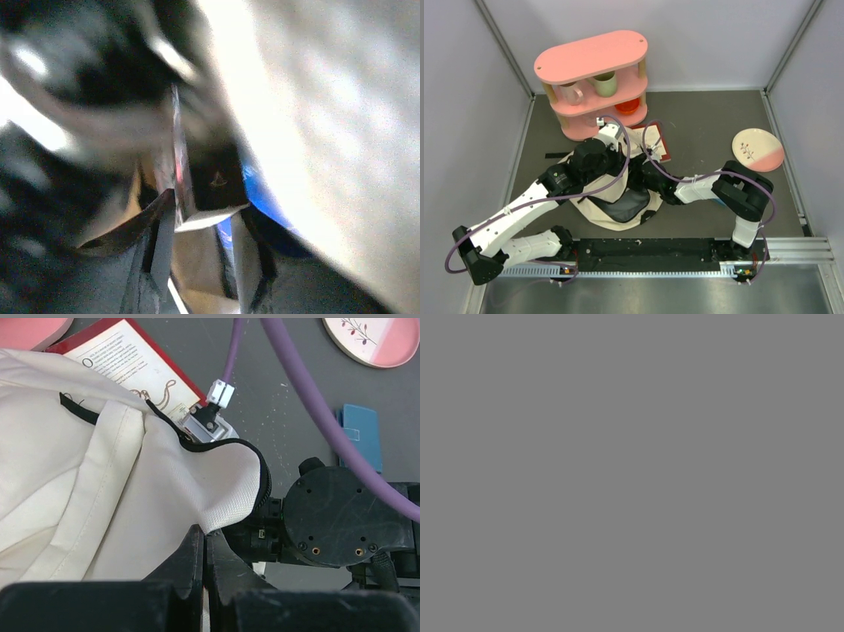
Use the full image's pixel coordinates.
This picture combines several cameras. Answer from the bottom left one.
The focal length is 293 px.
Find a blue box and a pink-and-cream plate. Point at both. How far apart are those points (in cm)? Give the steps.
Blue box: at (358, 427), depth ~ 45.4 cm
Pink-and-cream plate: at (372, 338), depth ~ 52.4 cm
Difference in the image plane ~ 19.1 cm
Depth difference = 52.4 - 45.4 = 7.0 cm
Straight-line distance = sqrt(difference in the image plane**2 + depth difference**2) = sqrt(19.1**2 + 7.0**2) = 20.3 cm
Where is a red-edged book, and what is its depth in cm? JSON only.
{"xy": [130, 364], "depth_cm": 39.6}
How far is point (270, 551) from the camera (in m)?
0.233
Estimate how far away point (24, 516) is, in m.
0.268
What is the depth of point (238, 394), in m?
0.444
